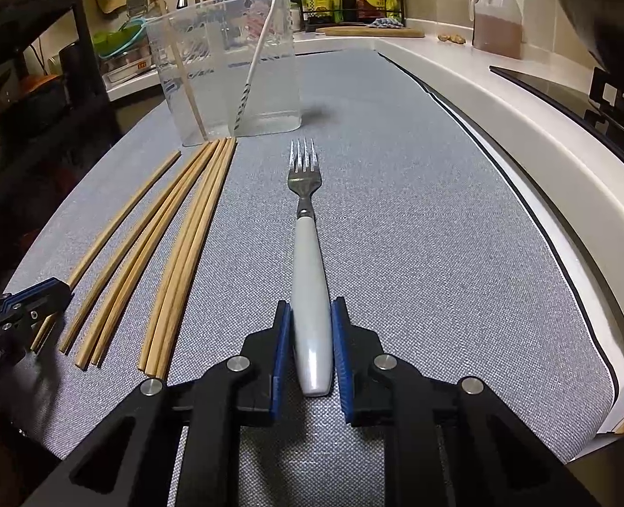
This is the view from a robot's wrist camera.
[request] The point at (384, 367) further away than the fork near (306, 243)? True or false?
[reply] False
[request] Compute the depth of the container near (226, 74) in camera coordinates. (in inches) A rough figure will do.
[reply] 9 in
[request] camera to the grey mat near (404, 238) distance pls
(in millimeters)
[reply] 160 mm
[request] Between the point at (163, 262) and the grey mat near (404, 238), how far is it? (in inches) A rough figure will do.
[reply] 6 in
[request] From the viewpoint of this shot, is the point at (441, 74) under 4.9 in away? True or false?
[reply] False
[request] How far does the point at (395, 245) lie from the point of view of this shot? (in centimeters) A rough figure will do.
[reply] 16 cm
